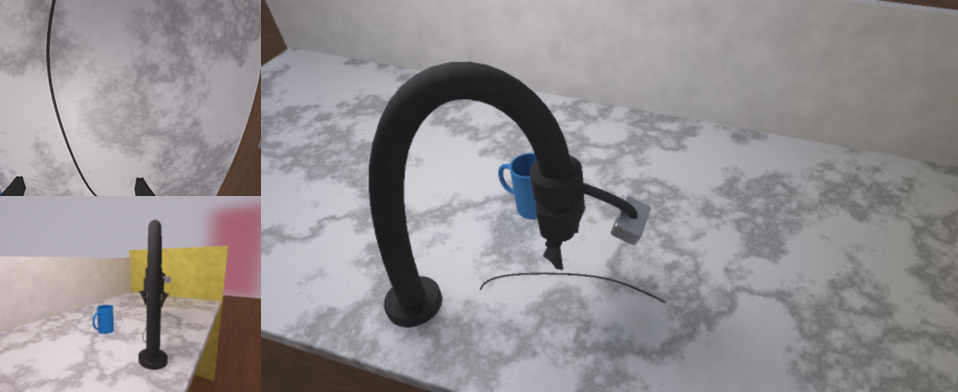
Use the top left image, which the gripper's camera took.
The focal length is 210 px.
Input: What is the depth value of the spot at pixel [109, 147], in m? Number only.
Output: 0.235
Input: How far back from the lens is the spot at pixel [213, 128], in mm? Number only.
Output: 252
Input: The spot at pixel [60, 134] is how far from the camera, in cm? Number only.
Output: 21.9
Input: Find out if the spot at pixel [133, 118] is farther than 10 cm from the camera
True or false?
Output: true
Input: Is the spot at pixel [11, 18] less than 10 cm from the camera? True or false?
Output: false
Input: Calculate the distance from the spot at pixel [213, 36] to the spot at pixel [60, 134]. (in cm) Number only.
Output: 20.2
